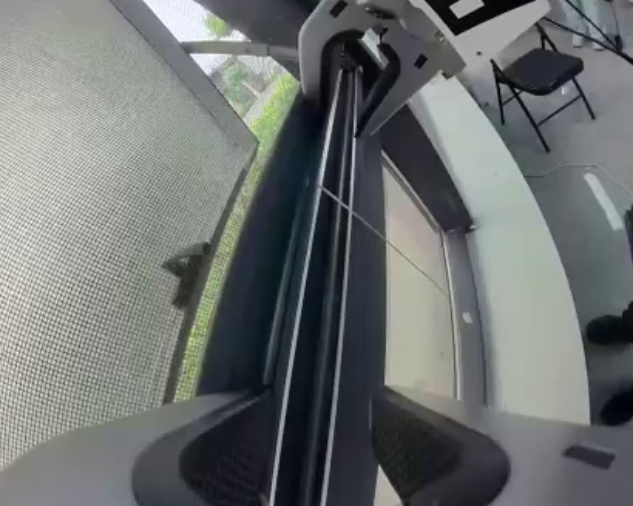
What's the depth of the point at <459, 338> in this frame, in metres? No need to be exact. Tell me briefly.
Seen from the camera, the point at <459, 338> lies at a depth of 0.62 metres.
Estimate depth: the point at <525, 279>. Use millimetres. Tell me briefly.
Relative to the camera, the point at <525, 279> sits at a depth of 580 millimetres.
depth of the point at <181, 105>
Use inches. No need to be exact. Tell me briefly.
Relative to the camera, the point at <181, 105> sits at a depth of 17 inches.
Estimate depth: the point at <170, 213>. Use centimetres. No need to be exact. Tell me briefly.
The camera is separated from the point at <170, 213> by 38 centimetres.
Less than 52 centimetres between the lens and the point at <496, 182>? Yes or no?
No
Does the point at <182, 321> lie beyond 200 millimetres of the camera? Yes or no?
Yes
